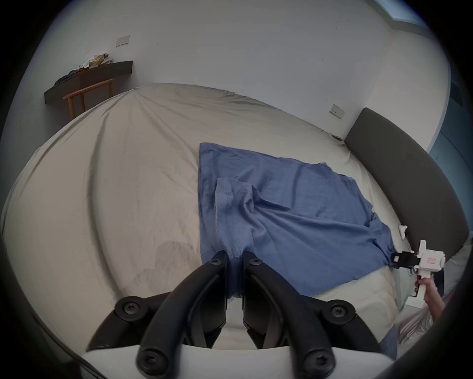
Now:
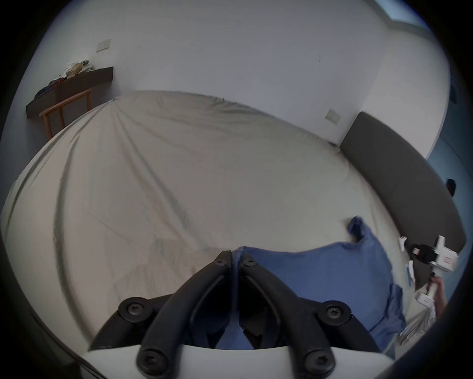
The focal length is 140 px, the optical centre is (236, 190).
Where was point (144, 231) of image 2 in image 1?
[168, 165]
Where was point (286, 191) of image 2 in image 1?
[281, 157]
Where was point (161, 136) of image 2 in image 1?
[182, 115]
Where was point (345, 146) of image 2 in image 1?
[349, 140]
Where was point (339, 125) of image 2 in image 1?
[343, 120]
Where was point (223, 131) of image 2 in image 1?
[232, 115]
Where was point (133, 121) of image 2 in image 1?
[156, 104]
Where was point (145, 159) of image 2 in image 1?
[169, 127]
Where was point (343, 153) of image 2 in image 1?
[347, 147]
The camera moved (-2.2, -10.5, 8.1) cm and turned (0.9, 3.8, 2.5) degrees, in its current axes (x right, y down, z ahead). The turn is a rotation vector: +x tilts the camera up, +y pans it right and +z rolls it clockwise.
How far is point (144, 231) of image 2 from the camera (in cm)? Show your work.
In image 1: (168, 165)
Lens distortion: too large to triangulate
Estimated depth: about 18.0 cm
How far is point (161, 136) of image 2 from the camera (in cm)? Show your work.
In image 1: (182, 115)
Lens distortion: too large to triangulate
Estimated depth: about 36.6 cm
